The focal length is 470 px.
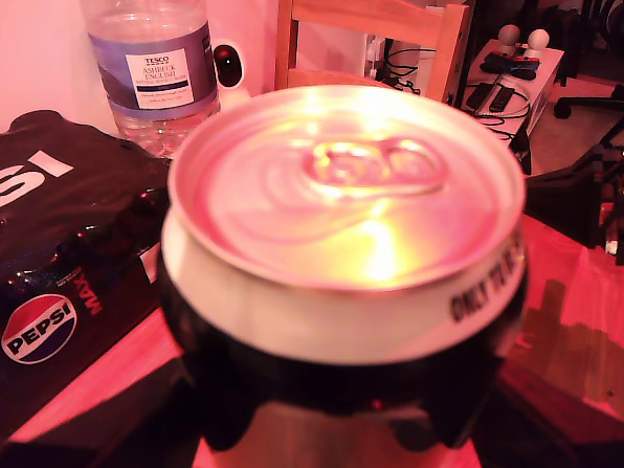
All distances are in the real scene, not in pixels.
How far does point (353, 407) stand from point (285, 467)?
2.5cm

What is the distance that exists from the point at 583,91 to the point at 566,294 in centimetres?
253.6

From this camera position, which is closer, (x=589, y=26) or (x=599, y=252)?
(x=599, y=252)

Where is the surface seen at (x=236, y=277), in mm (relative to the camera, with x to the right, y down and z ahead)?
(-11, 6, 66)

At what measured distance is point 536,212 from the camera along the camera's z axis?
378mm

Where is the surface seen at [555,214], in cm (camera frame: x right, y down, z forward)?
(18.9, -1.5, 36.8)

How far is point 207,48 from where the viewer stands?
0.643m

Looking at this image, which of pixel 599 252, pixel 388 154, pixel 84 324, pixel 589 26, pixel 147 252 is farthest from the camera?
pixel 589 26

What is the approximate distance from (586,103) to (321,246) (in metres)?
2.873

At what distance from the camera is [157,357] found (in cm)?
44.6

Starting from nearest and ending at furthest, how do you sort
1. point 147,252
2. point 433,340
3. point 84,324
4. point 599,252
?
point 433,340 → point 84,324 → point 147,252 → point 599,252

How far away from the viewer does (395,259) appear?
0.212 feet

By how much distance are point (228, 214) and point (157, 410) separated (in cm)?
4.8

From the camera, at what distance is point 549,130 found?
2286mm

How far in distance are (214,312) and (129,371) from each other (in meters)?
0.415

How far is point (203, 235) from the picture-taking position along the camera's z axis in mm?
67

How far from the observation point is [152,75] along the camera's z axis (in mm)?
604

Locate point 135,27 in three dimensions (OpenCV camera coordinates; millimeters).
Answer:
(-211, -246, 577)

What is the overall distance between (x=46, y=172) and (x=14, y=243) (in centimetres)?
10.6

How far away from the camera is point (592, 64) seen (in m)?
2.644

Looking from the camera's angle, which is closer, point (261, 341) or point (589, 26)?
point (261, 341)

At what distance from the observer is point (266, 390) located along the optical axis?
6.7cm

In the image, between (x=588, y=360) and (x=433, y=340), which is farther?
(x=588, y=360)
